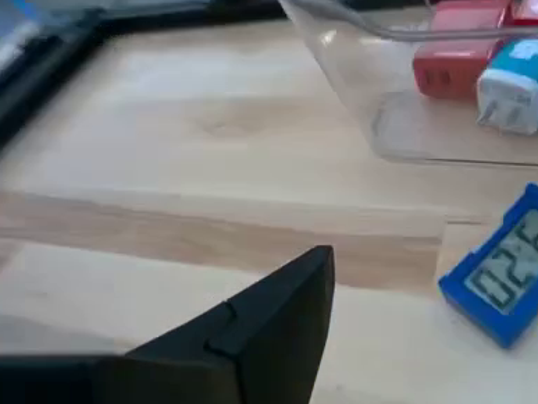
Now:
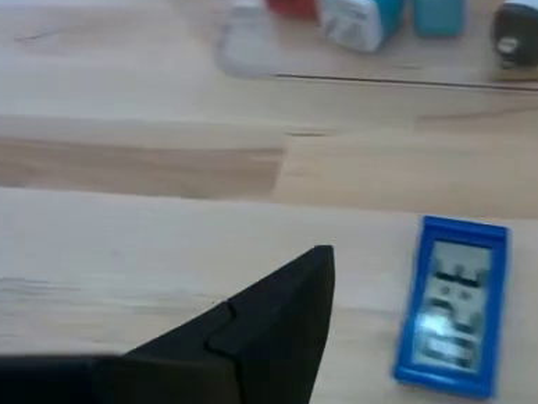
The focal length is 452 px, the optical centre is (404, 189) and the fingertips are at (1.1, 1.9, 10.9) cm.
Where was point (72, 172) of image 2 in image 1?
[243, 252]
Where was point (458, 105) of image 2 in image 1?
out of view
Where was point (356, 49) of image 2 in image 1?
[516, 132]
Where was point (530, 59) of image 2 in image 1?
out of view
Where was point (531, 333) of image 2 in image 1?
out of view
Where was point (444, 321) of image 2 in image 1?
out of view
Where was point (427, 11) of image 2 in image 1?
out of view
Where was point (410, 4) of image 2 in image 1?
out of view
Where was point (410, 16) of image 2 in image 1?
out of view
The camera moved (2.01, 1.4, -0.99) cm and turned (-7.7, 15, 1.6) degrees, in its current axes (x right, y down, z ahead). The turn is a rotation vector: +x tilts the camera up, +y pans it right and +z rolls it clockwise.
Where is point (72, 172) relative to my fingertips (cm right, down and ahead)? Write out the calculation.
In image 1: (243, 252)
Lens distortion: small
Without the rotation = (243, 252) rotated by (7.7, -15, -1.6) degrees = (96, 202)
Disparity in y = 202 - 172 = 30 px
Pixels from centre = 202 - 189 = 13 px
Depth = (focal length * move down - pixels from centre * move ahead) / disparity = (452 * 1.4 - 13 * (-0.99)) / 30 = (632.8 - (-12.87)) / 30 = 645.67 / 30 = 21.5 cm
Right of the camera ≈ -16.0 cm
Down from the camera ≈ -0.8 cm
From the fingertips = (right, down, depth) - fingertips = (-16.0, -0.8, 21.5) - (1.1, 1.9, 10.9) = (-17.1, -2.7, 10.6) cm
Is that point where the fingertips would close? no
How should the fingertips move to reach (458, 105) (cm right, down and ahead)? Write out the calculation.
In image 1: out of view, so can't triangulate
Depth by eye ≈ 22.8 cm
Right of the camera = (x - centre x) * depth / focal length = (458 - 404) * 22.8 / 452 = 2.7 cm
Down from the camera = (y - centre y) * depth / focal length = (105 - 189) * 22.8 / 452 = -4.2 cm
From the fingertips = (right, down, depth) - fingertips = (2.7, -4.2, 22.8) - (1.1, 1.9, 10.9) = (1.6, -6.1, 11.9) cm
Is that point where the fingertips would close? no
